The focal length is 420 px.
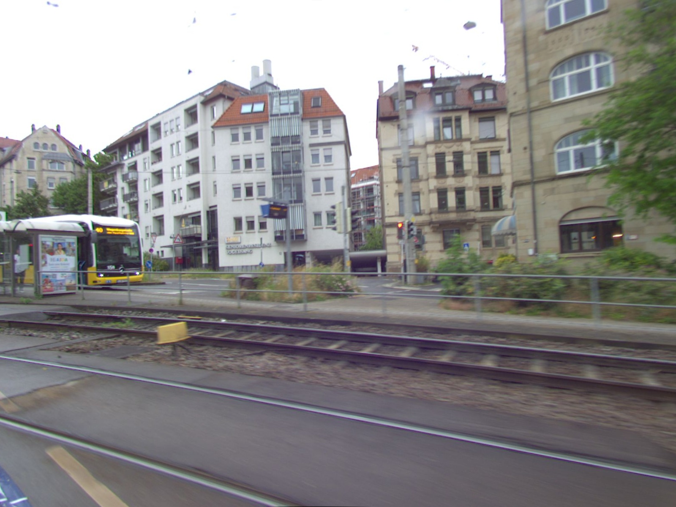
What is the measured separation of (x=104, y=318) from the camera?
1044 centimetres

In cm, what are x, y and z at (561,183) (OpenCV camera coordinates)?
(1018, -310, 1968)

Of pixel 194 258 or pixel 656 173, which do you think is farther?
pixel 194 258

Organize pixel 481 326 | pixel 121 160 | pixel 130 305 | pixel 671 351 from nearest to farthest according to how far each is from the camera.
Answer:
pixel 671 351 → pixel 481 326 → pixel 130 305 → pixel 121 160

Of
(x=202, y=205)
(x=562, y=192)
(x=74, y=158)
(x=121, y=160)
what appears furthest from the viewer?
(x=74, y=158)

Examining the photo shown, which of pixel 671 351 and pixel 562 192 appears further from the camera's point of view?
pixel 562 192

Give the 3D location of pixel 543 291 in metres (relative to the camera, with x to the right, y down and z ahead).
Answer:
(4.78, 0.87, 10.08)

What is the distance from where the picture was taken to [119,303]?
12.7 metres

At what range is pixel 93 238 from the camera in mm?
16792

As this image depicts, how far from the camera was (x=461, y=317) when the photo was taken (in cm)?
961

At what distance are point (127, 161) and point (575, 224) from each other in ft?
186

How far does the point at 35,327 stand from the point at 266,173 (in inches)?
1306

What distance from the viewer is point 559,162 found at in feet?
66.0

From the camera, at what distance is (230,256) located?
41231mm

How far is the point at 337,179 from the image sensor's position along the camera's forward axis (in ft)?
133

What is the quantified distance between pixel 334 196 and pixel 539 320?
32.1m

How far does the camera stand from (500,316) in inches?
401

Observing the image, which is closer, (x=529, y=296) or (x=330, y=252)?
(x=529, y=296)

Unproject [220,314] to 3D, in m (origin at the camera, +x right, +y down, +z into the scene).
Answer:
(-2.93, 1.47, 10.35)

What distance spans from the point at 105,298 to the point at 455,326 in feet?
38.1

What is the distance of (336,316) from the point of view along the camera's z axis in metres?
9.80

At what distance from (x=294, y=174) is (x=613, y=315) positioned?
33.4 metres

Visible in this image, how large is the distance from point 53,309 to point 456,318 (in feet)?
37.3
